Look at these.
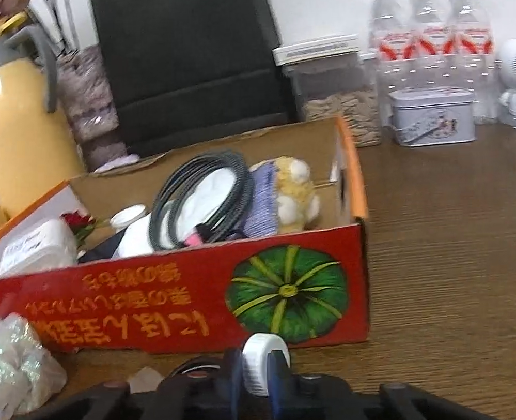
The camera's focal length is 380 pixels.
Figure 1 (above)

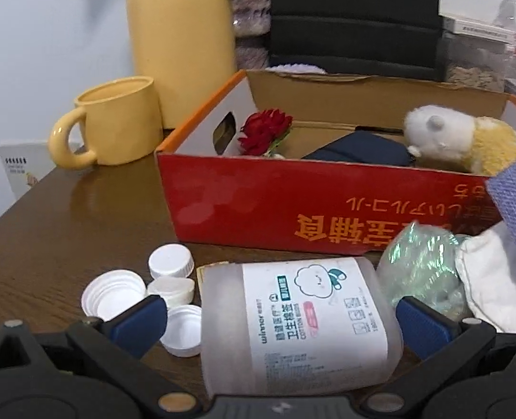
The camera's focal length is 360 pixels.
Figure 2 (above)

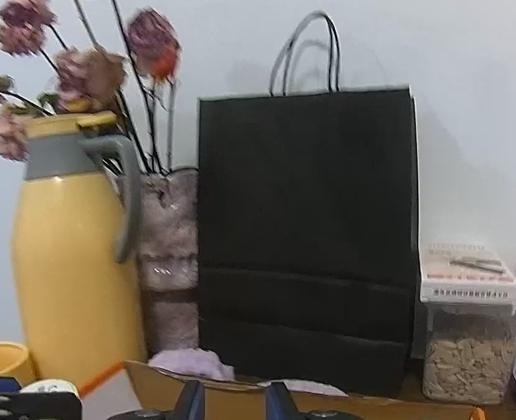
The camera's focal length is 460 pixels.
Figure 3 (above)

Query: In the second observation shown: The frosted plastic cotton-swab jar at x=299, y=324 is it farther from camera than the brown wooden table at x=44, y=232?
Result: No.
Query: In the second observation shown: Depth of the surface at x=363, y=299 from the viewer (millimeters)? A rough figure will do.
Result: About 146 mm.
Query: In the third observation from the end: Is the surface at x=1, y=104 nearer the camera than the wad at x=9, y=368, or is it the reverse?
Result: The wad at x=9, y=368.
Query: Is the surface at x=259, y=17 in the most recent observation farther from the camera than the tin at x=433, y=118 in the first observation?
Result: Yes.
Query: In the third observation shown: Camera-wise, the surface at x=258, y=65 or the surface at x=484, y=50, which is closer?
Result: The surface at x=484, y=50.
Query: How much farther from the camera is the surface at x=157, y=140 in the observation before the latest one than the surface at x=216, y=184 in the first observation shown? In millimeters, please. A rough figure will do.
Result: 114 mm.
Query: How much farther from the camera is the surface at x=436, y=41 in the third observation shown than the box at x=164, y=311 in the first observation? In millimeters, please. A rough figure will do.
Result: 321 mm.
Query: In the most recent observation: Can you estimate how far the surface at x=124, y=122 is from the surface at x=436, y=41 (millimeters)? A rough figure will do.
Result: About 390 mm.
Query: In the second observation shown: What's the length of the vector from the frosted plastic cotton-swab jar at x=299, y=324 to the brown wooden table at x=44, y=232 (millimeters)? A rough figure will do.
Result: About 251 mm.
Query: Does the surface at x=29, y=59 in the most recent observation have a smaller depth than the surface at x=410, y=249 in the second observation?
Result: No.
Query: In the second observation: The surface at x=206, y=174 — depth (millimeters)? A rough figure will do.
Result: About 208 mm.
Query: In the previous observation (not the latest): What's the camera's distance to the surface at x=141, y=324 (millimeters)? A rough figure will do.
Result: About 118 mm.
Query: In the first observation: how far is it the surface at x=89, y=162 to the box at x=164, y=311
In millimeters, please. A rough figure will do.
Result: About 465 mm.
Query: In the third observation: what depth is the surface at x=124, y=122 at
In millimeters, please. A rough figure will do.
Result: About 547 mm.
